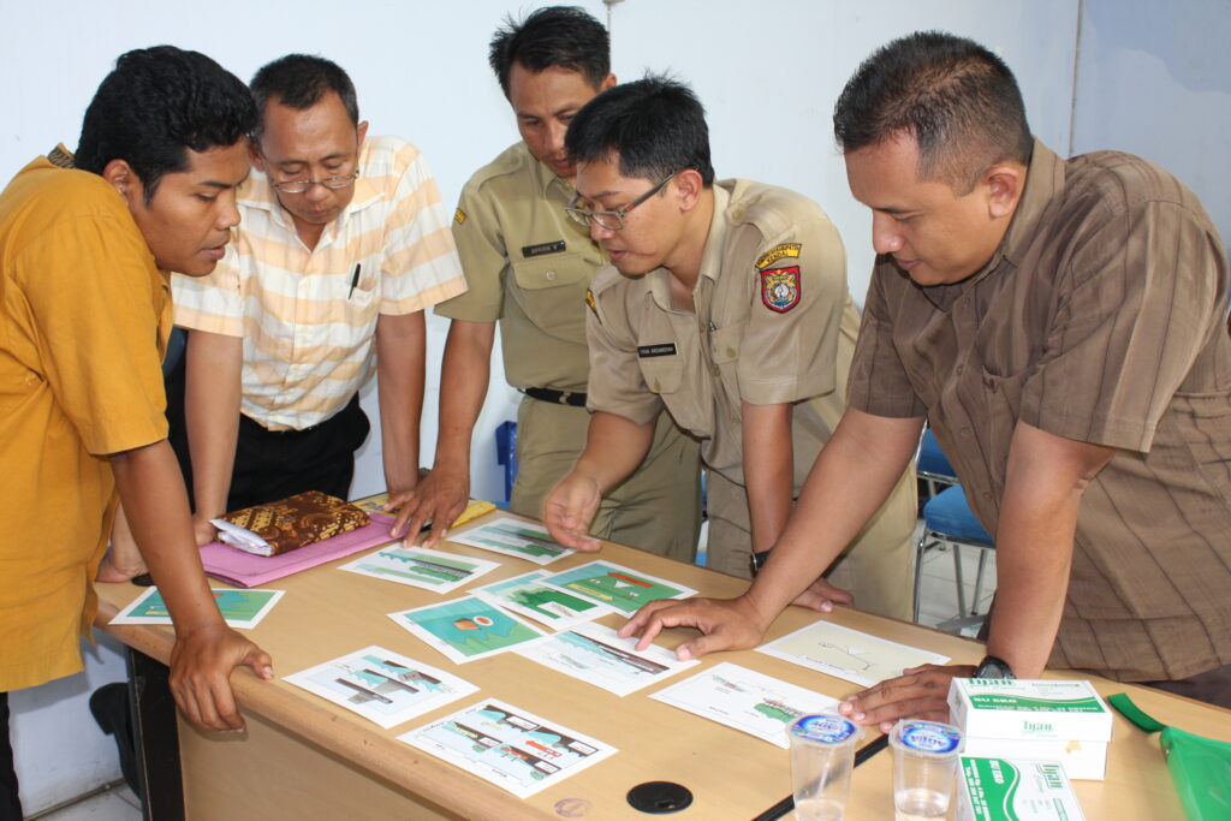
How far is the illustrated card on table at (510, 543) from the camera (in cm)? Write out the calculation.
Opposite edges: (448, 540), (572, 552)
Physical size ≈ 24.9 cm
Size in pixels = √((572 − 448)² + (552 − 540)²) = 125 px
Focal length ≈ 1070 px
Distance = focal length × physical size ÷ size in pixels = 1070 × 24.9 ÷ 125 = 213.1 cm
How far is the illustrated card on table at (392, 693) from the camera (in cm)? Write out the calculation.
Opposite edges: (282, 678), (477, 690)
Physical size ≈ 27.3 cm
Size in pixels = √((477 − 282)² + (690 − 678)²) = 195 px
Distance = focal length × physical size ÷ size in pixels = 1070 × 27.3 ÷ 195 = 149.8 cm
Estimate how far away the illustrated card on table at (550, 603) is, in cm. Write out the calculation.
Opposite edges: (470, 592), (613, 612)
Physical size ≈ 24.1 cm
Size in pixels = √((613 − 470)² + (612 − 592)²) = 144 px
Distance = focal length × physical size ÷ size in pixels = 1070 × 24.1 ÷ 144 = 179.1 cm
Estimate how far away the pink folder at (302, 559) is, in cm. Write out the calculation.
Opposite edges: (204, 570), (391, 536)
Physical size ≈ 35.6 cm
Size in pixels = √((391 − 204)² + (570 − 536)²) = 190 px
Distance = focal length × physical size ÷ size in pixels = 1070 × 35.6 ÷ 190 = 200.5 cm
